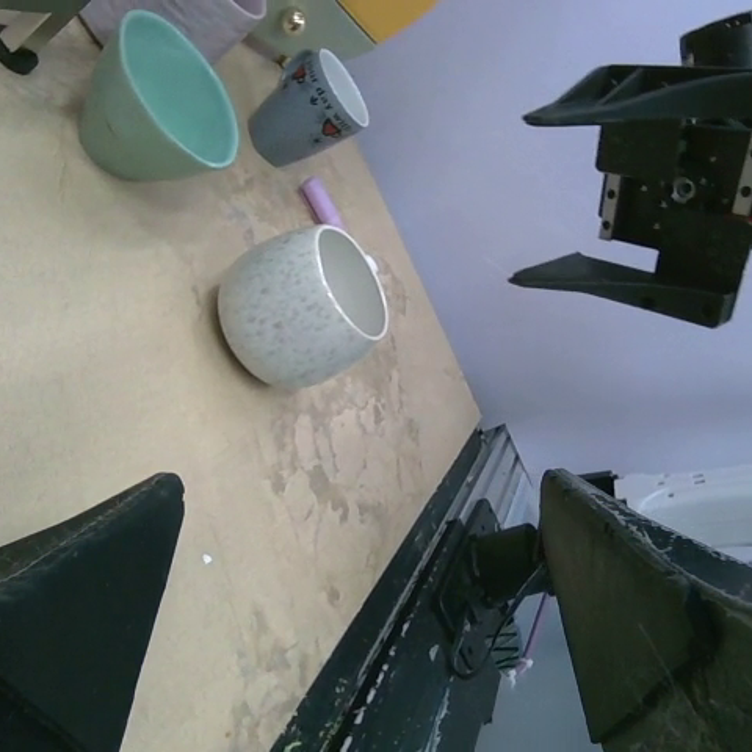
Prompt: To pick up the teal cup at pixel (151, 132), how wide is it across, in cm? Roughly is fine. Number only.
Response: 9

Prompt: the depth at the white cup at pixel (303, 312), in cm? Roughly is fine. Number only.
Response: 35

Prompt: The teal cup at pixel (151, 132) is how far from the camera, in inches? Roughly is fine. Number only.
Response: 12

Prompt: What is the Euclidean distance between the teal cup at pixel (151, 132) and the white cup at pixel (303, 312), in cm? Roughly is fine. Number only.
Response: 12

